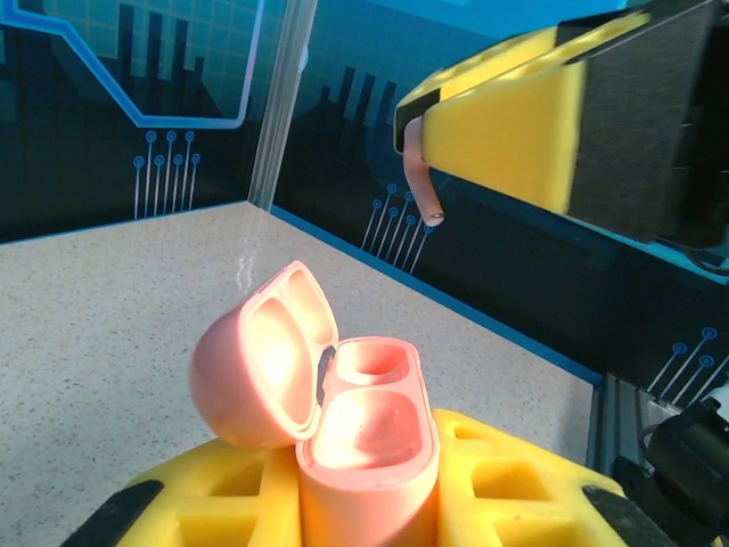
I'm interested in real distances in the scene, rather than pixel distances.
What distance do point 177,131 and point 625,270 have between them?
733mm

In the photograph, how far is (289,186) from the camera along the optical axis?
36.20 inches

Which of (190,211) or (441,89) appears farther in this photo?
(190,211)

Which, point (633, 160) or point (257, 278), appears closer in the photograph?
point (633, 160)

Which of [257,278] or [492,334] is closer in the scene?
[257,278]

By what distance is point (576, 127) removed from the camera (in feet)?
0.34

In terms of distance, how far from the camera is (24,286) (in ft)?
1.59

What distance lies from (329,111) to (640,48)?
784 millimetres

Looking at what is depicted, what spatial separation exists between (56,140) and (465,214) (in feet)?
1.99

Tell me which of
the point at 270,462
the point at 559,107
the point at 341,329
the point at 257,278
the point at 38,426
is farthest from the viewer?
the point at 257,278

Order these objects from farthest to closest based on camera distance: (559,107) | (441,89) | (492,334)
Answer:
(492,334) > (441,89) > (559,107)

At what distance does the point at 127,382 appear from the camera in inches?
16.26

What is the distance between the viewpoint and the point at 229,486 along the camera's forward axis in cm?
6.6

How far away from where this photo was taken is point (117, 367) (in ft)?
1.39

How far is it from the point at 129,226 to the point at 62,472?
43.2 cm

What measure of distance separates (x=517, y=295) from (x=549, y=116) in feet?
2.25

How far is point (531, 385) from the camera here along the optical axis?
60.8 cm

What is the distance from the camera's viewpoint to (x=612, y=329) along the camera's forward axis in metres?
0.69

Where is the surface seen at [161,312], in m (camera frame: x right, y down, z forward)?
(-0.237, 0.047, 0.515)

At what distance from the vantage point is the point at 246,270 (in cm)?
65.7

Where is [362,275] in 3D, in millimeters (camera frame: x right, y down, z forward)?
(-3, 4, 759)

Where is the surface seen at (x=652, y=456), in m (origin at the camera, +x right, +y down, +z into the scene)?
(0.256, 0.163, 0.391)

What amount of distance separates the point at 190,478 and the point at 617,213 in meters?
0.11
